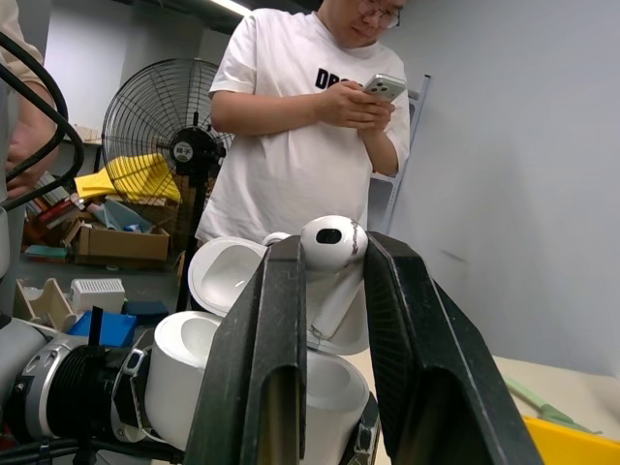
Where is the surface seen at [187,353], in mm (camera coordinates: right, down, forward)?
(-35, 37, 114)

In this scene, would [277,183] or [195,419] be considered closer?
[195,419]

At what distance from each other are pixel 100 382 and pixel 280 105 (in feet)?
2.46

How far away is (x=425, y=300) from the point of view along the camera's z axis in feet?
0.22

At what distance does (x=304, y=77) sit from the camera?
90.2cm

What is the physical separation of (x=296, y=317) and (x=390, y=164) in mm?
991

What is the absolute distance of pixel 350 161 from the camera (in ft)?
3.09

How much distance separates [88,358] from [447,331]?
0.24m

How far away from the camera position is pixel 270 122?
88.1cm

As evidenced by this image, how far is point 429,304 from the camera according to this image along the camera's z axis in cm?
6.6

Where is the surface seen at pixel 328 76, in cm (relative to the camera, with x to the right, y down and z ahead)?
(5.8, -36.7, 91.1)

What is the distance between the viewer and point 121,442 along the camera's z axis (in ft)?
0.72

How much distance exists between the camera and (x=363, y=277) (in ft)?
0.33

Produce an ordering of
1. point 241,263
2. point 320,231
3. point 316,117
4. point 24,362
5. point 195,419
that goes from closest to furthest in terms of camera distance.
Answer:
point 195,419, point 320,231, point 241,263, point 24,362, point 316,117

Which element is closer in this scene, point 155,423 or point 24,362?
point 155,423

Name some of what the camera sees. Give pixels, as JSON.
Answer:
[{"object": "table", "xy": [567, 386]}]

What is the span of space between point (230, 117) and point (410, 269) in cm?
89.8

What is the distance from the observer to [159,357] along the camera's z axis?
0.394 ft
